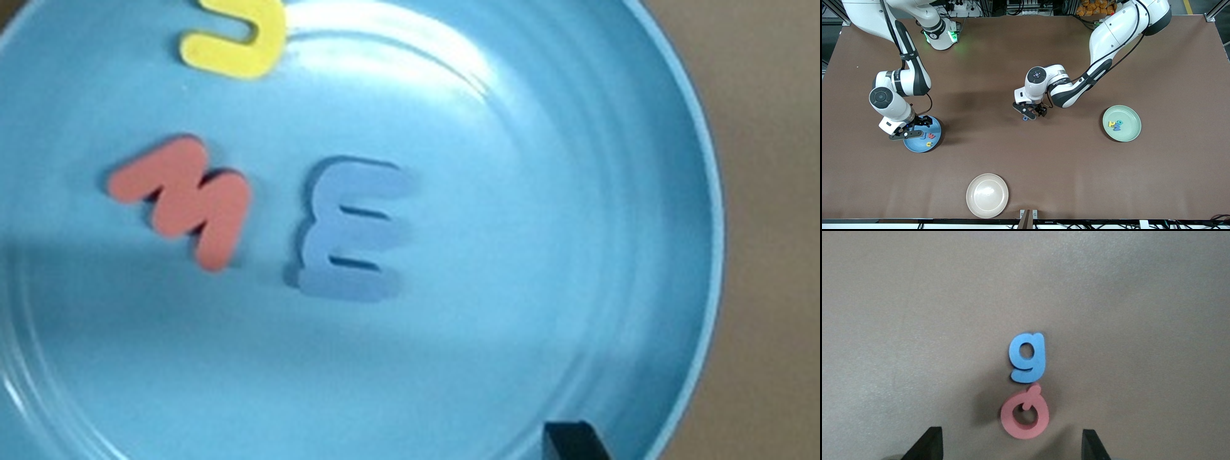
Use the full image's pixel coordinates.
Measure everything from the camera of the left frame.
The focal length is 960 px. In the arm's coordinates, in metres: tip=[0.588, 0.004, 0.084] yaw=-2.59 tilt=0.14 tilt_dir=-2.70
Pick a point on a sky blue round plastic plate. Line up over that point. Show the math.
Sky blue round plastic plate: at (567, 136)
Going straight down, the gripper lands at: (235, 281)
Gap right in the picture ≈ 0.089 m
Gap up in the picture ≈ 0.033 m
Picture right, in the arm's axes = (cos(yaw), sin(yaw)) = (cos(-2.59), sin(-2.59)) = (-0.852, -0.524)
Picture up, in the arm's axes = (-sin(yaw), cos(yaw)) = (0.524, -0.852)
Move = gap right × picture right + gap up × picture up = 0.089 × (-0.852, -0.524) + 0.033 × (0.524, -0.852) = (-0.059, -0.075) m
Goal = tip + move = (0.588, 0.004) + (-0.059, -0.075) = (0.529, -0.071) m
Distance to move = √((-0.059)² + (-0.075)²) = 0.095 m
Lined up before the move (within 0.02 m)? 0.095 ≥ 0.02, so no
